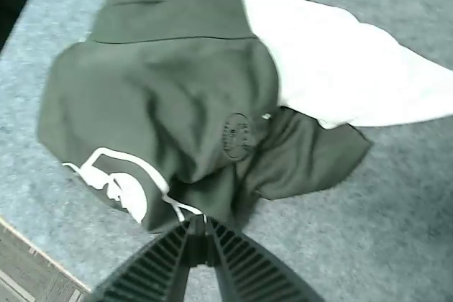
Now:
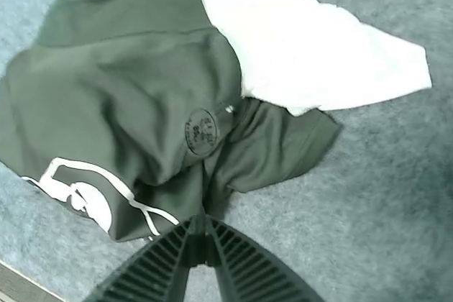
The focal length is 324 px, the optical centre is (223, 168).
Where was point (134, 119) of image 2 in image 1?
[174, 118]
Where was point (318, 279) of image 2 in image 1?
[337, 293]
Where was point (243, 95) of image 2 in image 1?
[279, 104]
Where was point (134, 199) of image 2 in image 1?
[167, 194]
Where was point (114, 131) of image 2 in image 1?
[156, 128]
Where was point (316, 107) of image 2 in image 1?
[348, 122]
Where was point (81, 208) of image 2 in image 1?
[115, 197]
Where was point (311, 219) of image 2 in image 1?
[334, 232]
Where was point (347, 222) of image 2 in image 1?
[370, 239]
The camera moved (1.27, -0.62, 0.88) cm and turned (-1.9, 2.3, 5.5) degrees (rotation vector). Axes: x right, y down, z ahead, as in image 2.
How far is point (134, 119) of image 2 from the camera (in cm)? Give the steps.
Same point in image 1: (174, 118)
Lens distortion: small
Corrected for the turn = (174, 118) rotated by (1.9, -2.3, -5.5) degrees = (155, 112)
Disparity in x = 155 - 134 = 21 px
Pixels from centre = 155 - 223 = -68 px
Depth = (focal length · move right - pixels from centre · move ahead) / disparity = (324 · 1.27 - (-68) · 0.88) / 21 = (411.48 - (-59.84)) / 21 = 471.32 / 21 = 22.4 cm
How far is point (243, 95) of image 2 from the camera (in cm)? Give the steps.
Same point in image 1: (279, 104)
Lens distortion: small
Corrected for the turn = (279, 104) rotated by (1.9, -2.3, -5.5) degrees = (259, 89)
Disparity in x = 259 - 243 = 16 px
Pixels from centre = 259 - 223 = 36 px
Depth = (focal length · move right - pixels from centre · move ahead) / disparity = (324 · 1.27 - 36 · 0.88) / 16 = (411.48 - 31.68) / 16 = 379.8 / 16 = 23.7 cm
